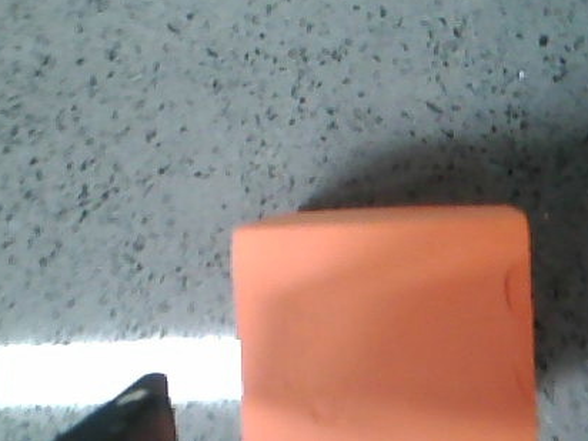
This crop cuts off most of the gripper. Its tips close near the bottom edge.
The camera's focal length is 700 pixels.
How far in front of the tool tip does the orange block sit along the gripper's pointing direction, ignoring sideways offset?
A. 2 cm
B. 3 cm
B

